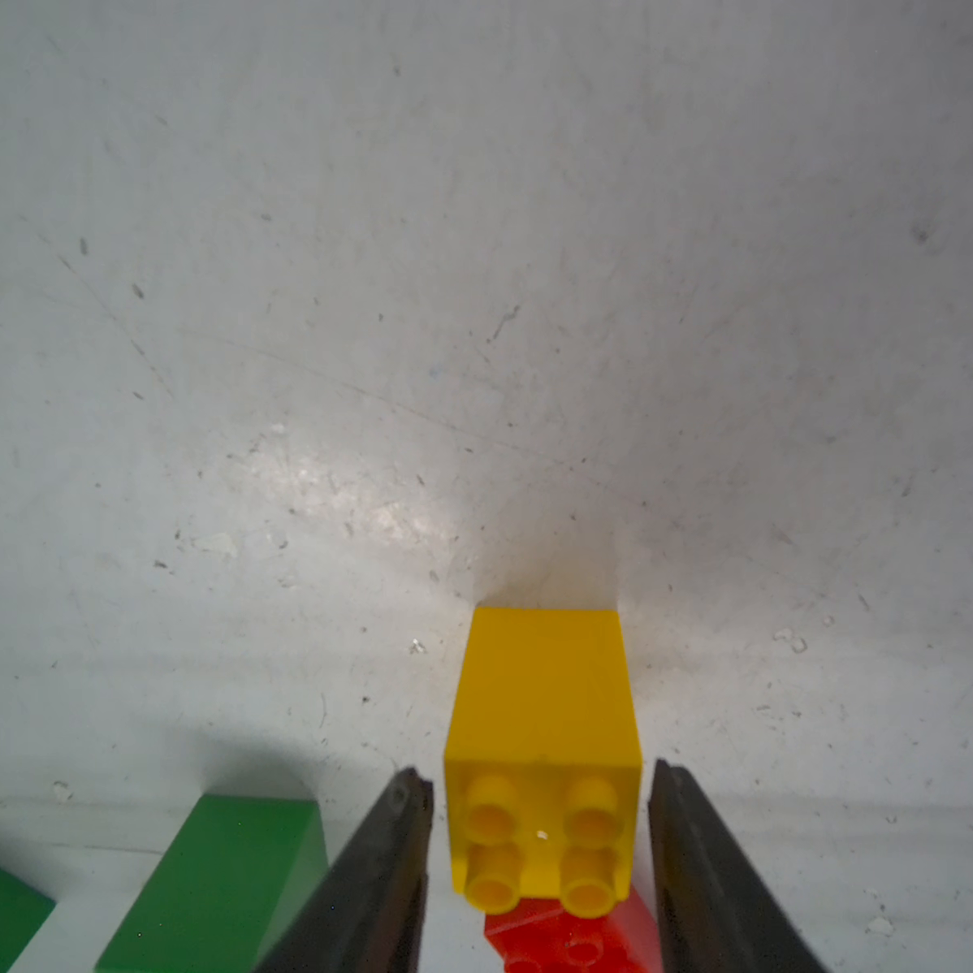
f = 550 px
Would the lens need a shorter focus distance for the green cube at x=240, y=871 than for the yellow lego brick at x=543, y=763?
no
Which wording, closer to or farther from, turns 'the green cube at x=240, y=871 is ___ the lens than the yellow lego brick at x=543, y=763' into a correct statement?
farther from
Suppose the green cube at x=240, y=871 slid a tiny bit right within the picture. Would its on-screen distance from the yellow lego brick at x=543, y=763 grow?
no
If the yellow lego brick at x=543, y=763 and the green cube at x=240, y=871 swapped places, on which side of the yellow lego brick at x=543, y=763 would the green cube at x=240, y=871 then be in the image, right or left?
right
